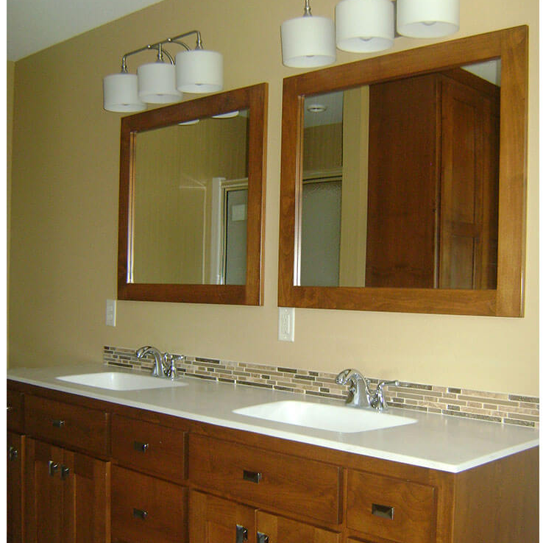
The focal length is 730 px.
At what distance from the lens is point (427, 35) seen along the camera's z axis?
209cm

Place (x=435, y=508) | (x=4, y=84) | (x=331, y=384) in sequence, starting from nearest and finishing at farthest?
(x=4, y=84) < (x=435, y=508) < (x=331, y=384)

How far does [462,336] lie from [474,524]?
2.12 feet

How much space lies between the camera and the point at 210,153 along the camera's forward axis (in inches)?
113

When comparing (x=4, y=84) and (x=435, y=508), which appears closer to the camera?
(x=4, y=84)

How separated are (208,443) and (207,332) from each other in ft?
2.77

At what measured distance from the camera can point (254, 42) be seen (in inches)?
106

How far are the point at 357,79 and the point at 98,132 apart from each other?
4.93 feet

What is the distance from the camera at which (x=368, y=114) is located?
2329 millimetres

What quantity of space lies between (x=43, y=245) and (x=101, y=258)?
0.55 metres

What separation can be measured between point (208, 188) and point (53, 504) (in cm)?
132

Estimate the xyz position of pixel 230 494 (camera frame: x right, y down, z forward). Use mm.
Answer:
(-112, 611, 1993)

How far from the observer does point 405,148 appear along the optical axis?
2.24m

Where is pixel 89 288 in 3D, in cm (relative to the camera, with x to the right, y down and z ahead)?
(-86, 8, 344)

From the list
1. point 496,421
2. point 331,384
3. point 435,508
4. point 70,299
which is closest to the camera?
point 435,508

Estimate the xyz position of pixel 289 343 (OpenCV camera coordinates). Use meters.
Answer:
(0.06, 0.25, 2.55)

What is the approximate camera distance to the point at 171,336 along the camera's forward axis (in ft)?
9.88

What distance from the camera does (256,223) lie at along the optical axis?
2.66m

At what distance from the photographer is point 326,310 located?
2.43 m

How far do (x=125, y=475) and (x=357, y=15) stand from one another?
1594 millimetres

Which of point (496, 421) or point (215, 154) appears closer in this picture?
point (496, 421)

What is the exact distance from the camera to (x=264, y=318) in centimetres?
265

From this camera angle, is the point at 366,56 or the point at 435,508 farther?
the point at 366,56
